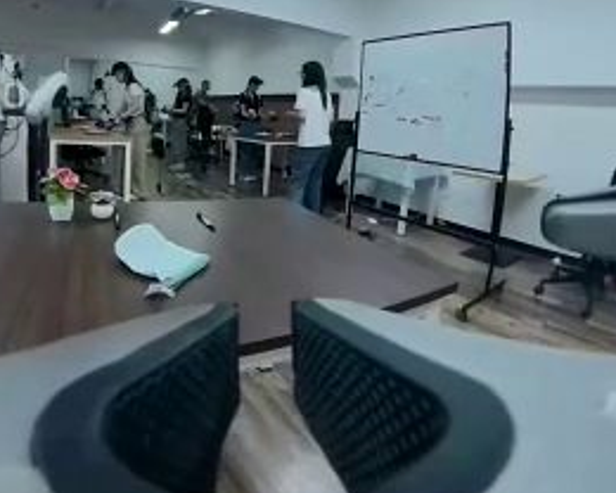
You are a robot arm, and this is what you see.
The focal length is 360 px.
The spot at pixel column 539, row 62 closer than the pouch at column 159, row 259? no
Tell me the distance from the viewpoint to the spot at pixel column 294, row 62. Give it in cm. 465.1 centimetres
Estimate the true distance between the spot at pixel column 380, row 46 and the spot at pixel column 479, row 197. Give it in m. 1.689 metres
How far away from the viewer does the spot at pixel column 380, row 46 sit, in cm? 234.2 centimetres
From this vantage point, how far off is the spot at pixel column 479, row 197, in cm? 320.7 centimetres
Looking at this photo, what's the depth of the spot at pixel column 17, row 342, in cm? 41.6 centimetres
